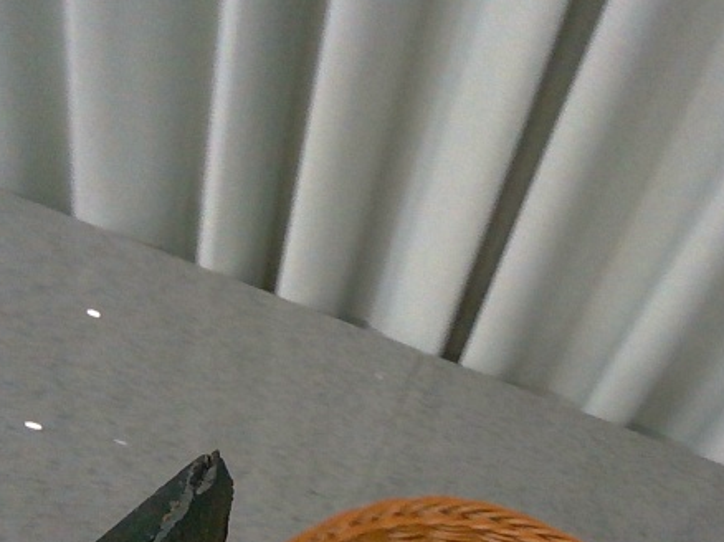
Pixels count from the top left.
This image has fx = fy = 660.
For this image, determine the depth of the point at <425, 83>.

Approximately 48.1 cm

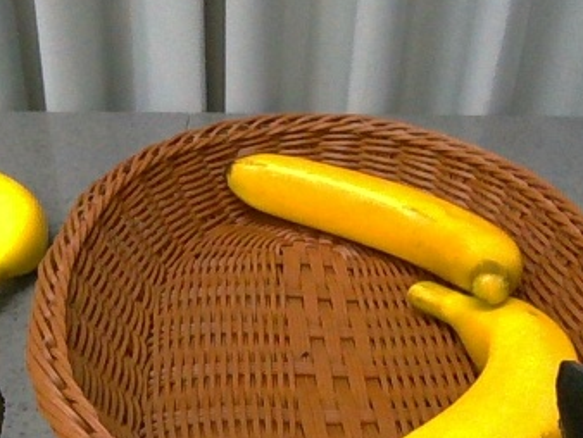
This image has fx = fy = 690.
For this image, determine the depth of the point at <559, 262>.

Approximately 35.1 cm

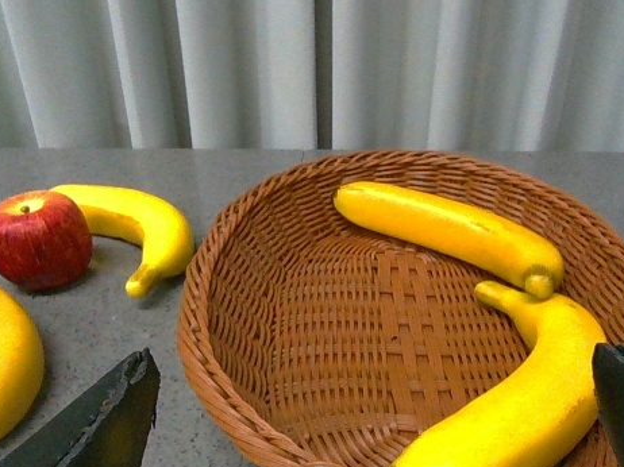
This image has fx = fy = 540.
For this image, determine the depth of the point at <265, 105>.

Approximately 66.5 cm

